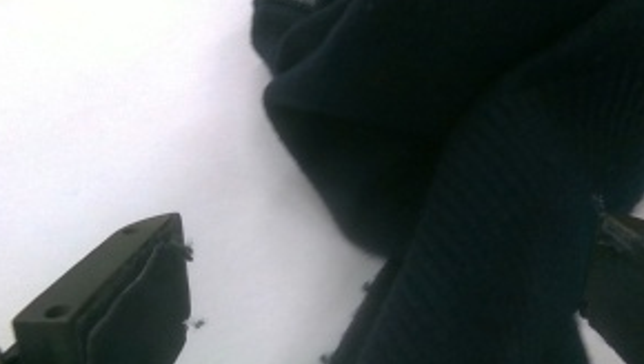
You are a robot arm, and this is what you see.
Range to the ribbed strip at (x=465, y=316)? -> ~9.7 centimeters
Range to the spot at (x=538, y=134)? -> ~12.9 centimeters
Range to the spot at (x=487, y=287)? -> ~9.9 centimeters
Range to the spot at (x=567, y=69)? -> ~12.9 centimeters
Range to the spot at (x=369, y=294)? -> ~15.8 centimeters
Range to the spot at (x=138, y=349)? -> ~7.2 centimeters
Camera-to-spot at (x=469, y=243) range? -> ~10.2 centimeters
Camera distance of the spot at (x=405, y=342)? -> ~9.7 centimeters
